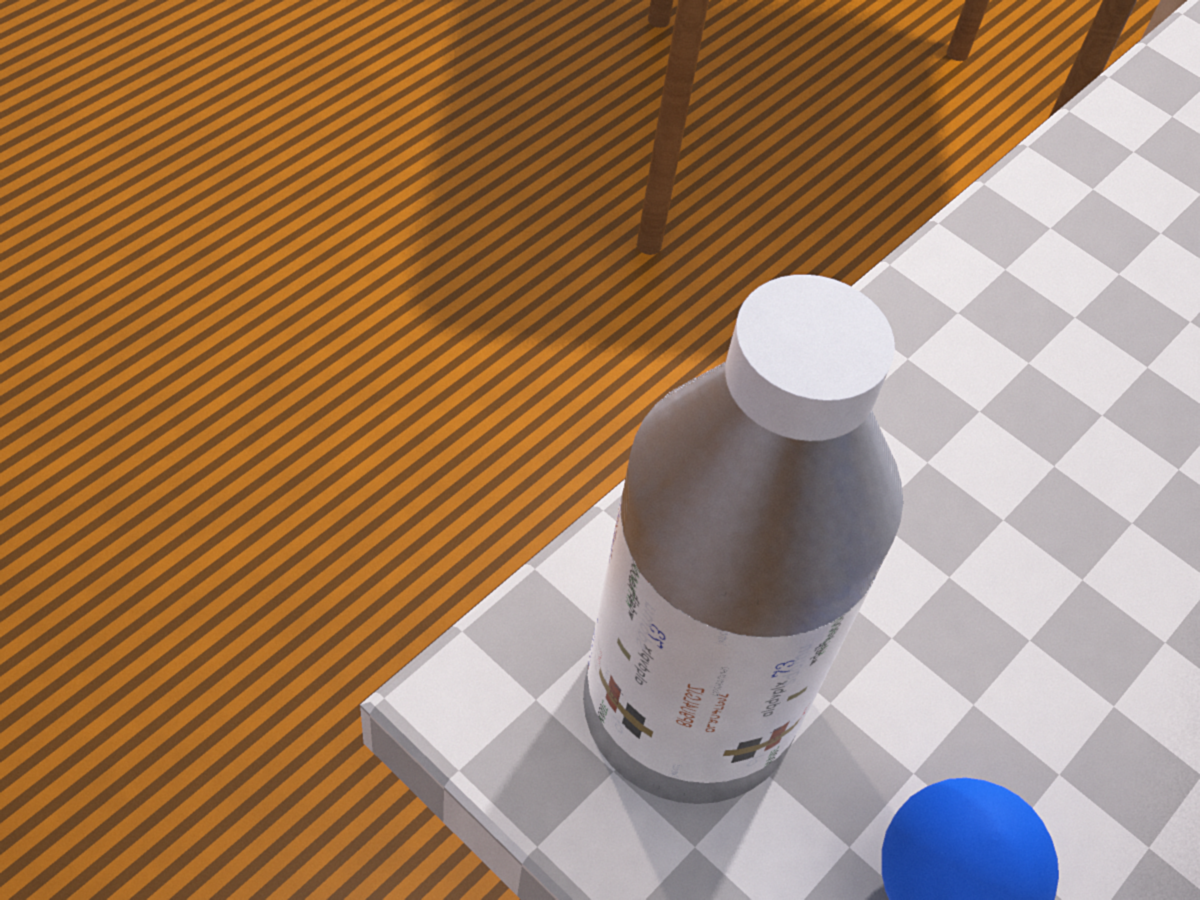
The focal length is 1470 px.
Which is closest to the camera between the point at x=677, y=704 and the bottle at x=744, y=545? bottle at x=744, y=545
What's the distance from my viewpoint to the ball at x=968, y=846? Use mm. 347
Next: depth of the point at x=559, y=88 minus depth of the point at x=1027, y=806. Use mm. 1391
The point at x=674, y=135 or the point at x=344, y=806, farther from camera? point at x=674, y=135
